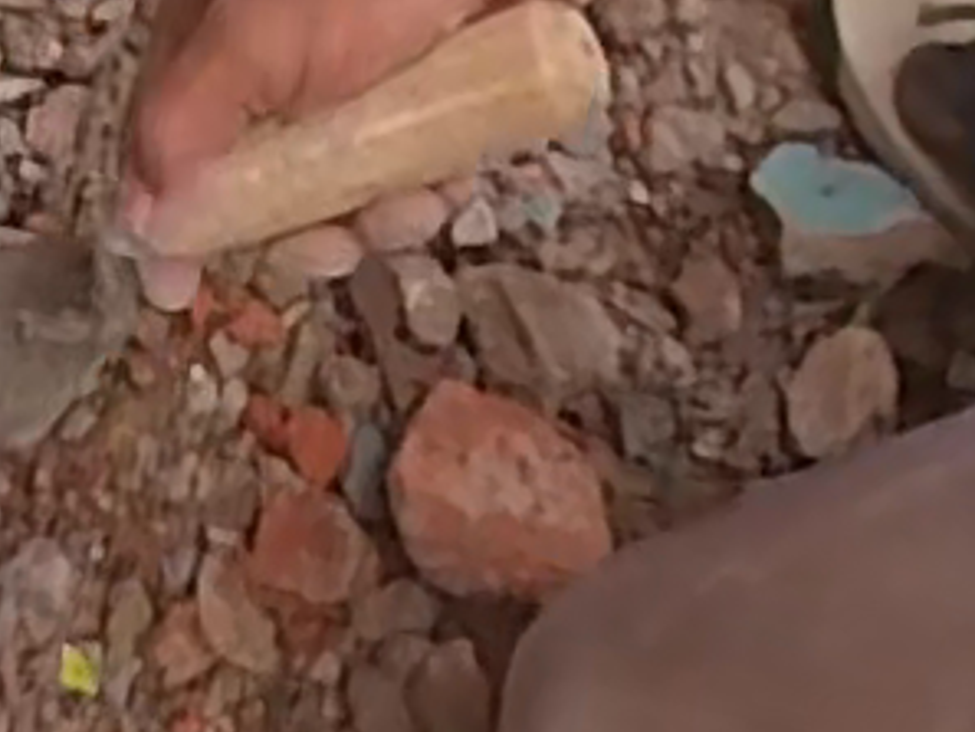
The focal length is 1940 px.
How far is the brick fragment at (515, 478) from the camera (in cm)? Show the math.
Endpoints: (387, 491), (604, 491)
Physical size: about 7.2 cm
Size in the image = 604 - 387 = 217 px
Distance = focal length * physical size / size in the image = 1940 * 7.2 / 217 = 64.4 cm
